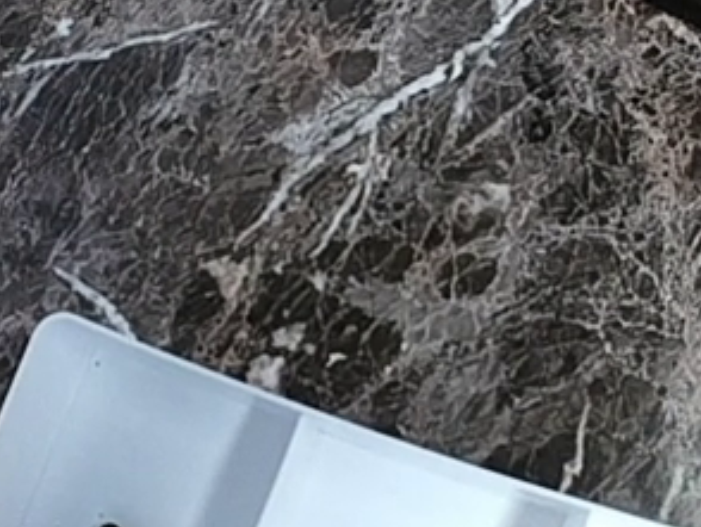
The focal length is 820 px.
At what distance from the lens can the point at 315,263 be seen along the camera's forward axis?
0.853ft

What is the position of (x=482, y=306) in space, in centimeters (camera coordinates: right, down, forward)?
(4.1, 1.3, 25.1)

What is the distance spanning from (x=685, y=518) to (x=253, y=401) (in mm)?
136

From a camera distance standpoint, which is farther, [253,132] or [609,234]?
[253,132]

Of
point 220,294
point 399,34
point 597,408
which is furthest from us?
point 399,34

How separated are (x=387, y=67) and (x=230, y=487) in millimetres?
149

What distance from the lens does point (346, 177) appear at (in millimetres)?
267

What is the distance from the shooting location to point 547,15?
278mm

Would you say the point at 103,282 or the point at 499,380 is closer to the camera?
the point at 499,380

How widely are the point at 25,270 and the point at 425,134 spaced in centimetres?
14.5

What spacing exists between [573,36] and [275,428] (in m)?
0.17

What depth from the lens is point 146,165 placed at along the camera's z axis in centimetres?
27.6

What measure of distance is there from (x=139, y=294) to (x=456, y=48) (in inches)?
5.39

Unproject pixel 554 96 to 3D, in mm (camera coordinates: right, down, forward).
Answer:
(70, -56, 269)

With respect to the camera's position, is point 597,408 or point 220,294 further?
point 220,294

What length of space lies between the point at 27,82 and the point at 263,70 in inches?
3.69

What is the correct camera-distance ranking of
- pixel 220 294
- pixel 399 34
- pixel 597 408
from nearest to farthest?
pixel 597 408, pixel 220 294, pixel 399 34

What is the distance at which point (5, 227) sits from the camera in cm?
27.5

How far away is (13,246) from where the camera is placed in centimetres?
27.2

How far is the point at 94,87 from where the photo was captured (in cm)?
28.8

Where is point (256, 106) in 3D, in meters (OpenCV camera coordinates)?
(-0.032, -0.054, 0.279)

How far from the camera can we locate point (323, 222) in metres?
0.26

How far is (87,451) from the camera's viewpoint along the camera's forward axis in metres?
0.24
